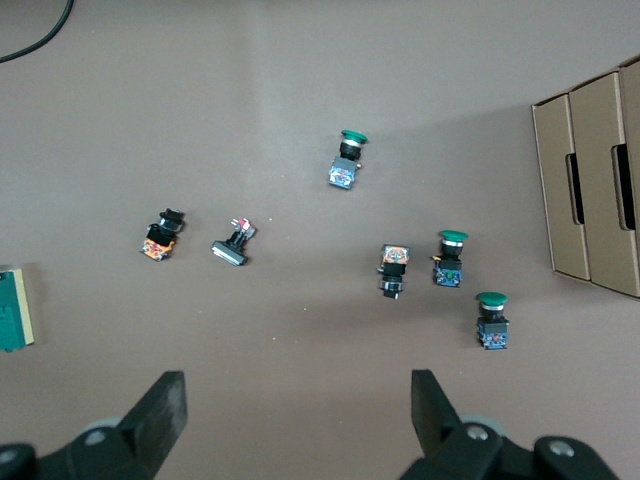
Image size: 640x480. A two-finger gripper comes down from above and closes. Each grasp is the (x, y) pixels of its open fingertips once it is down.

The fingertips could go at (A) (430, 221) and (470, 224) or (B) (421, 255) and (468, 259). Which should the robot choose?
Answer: B

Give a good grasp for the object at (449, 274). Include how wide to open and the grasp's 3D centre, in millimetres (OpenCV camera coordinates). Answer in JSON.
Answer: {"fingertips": [[426, 255], [464, 259]], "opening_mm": 57, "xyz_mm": [179, 23, 565]}

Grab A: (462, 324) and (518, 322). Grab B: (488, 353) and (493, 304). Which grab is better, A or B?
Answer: A

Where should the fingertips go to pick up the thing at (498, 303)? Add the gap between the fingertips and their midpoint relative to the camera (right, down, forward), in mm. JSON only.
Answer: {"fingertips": [[465, 334], [509, 300]], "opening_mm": 81, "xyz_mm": [243, 113, 571]}

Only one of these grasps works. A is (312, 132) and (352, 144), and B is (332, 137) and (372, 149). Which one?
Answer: B

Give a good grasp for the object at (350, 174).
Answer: [[329, 154], [366, 166]]

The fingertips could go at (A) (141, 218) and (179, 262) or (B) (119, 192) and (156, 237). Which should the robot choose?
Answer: A

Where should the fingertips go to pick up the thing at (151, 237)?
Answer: [[161, 209], [172, 260]]

